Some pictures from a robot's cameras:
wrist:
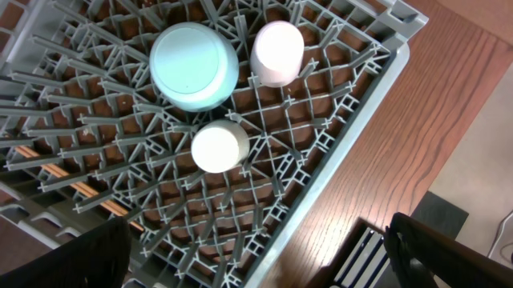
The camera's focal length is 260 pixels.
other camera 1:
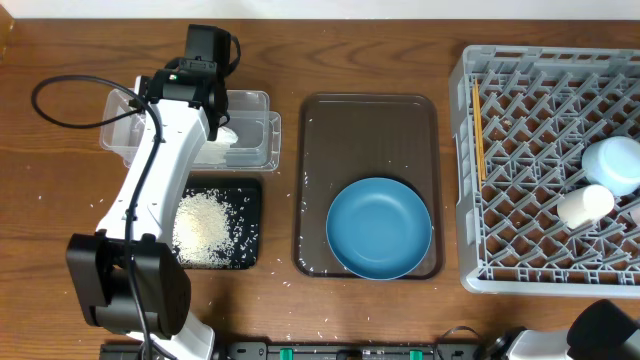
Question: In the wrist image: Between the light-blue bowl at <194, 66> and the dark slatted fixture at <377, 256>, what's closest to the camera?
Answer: The light-blue bowl.

